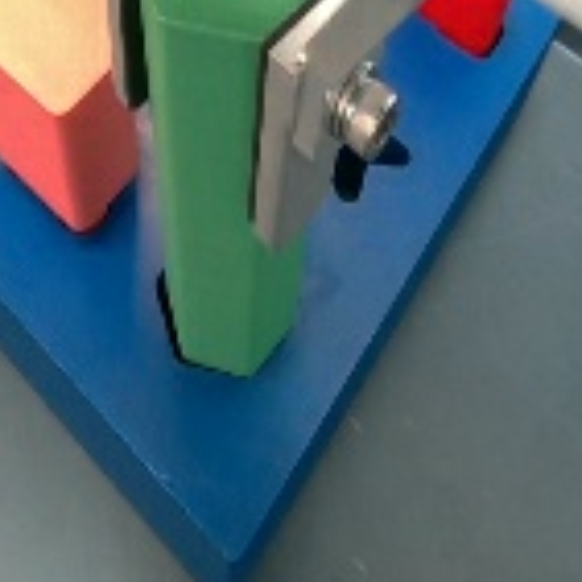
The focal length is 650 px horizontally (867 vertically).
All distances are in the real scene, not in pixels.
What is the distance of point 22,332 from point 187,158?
9.9cm

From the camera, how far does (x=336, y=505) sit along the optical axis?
9.32 inches

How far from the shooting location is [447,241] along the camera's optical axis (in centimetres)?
29.1

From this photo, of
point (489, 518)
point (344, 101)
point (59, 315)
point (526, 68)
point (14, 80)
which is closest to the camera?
point (344, 101)

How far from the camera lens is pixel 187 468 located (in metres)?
0.18

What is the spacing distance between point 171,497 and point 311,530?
0.07 metres

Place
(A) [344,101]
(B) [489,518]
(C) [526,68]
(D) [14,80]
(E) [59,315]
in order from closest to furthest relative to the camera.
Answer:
(A) [344,101] < (D) [14,80] < (E) [59,315] < (B) [489,518] < (C) [526,68]

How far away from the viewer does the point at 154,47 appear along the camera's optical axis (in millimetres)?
119

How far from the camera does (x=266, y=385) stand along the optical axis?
0.20 metres

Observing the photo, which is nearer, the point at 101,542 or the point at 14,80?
the point at 14,80

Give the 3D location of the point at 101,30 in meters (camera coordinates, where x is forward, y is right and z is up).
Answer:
(0.177, -0.054, 0.056)

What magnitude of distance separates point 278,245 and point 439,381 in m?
0.14

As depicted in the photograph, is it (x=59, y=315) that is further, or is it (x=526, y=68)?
(x=526, y=68)

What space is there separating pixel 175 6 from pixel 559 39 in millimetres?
289

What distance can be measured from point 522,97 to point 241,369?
17.7 cm

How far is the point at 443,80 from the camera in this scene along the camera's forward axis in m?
0.26

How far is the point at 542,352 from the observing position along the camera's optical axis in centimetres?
27.4

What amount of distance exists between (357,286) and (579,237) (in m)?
0.14

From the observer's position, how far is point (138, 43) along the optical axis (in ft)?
0.46

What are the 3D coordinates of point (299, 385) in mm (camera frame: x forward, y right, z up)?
(198, 2, -21)

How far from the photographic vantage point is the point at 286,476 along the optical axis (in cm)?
18.6

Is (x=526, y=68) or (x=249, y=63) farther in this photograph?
(x=526, y=68)

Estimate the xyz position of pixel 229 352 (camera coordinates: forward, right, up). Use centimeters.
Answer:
(17.8, -1.7, -1.3)
